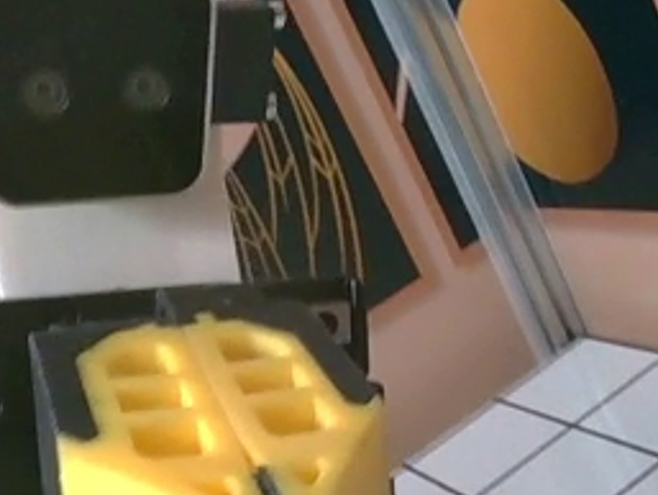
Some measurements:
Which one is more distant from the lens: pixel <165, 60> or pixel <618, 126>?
Pixel <618, 126>
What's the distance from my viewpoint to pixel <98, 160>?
About 0.188 meters
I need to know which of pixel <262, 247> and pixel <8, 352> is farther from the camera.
Pixel <262, 247>
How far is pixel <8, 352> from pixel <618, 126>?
About 0.651 meters
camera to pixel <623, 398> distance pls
About 0.783 meters
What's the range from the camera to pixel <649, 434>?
About 0.725 meters
